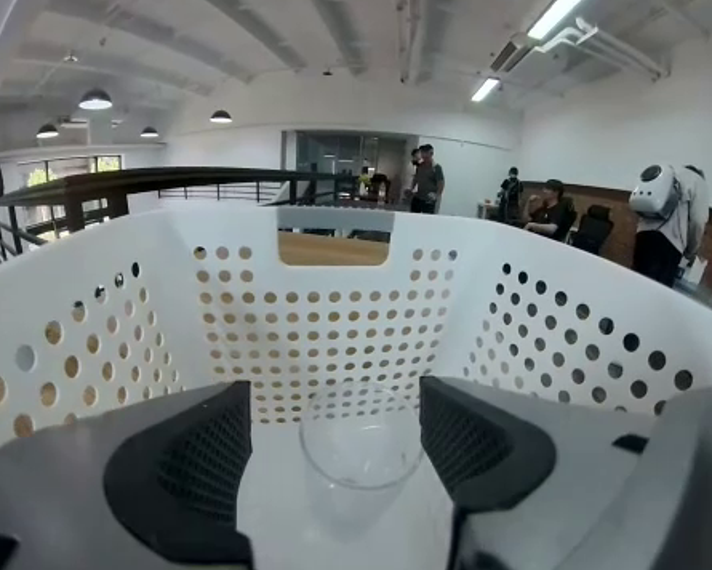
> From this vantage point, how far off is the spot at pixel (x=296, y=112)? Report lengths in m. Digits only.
4.906
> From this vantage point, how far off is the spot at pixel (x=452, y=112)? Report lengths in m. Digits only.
4.631
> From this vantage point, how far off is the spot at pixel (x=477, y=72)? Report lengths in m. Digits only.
3.527
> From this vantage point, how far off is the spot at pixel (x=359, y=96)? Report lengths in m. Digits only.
4.707
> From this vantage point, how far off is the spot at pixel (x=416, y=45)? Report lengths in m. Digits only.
2.867
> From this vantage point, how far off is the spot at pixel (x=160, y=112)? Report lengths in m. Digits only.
4.738
